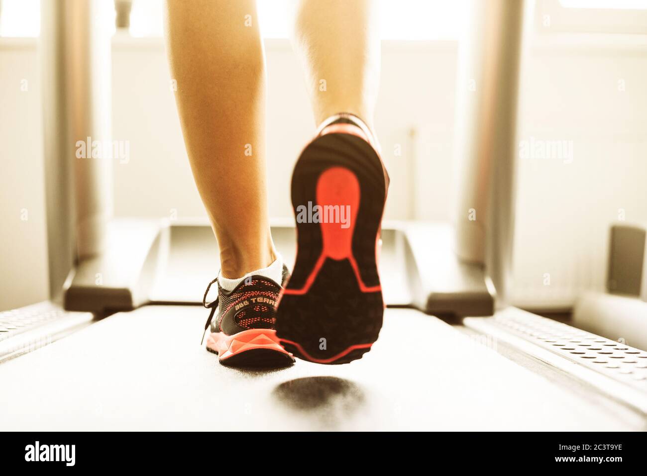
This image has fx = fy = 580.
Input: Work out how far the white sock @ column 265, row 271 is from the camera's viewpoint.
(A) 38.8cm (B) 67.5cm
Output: (B) 67.5cm
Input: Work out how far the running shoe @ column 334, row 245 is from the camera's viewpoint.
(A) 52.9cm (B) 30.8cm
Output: (A) 52.9cm
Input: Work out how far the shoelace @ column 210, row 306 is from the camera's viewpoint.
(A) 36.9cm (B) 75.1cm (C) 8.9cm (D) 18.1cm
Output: (B) 75.1cm
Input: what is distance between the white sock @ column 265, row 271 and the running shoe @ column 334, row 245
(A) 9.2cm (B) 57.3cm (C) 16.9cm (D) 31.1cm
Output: (C) 16.9cm
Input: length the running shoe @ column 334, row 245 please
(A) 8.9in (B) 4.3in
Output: (A) 8.9in
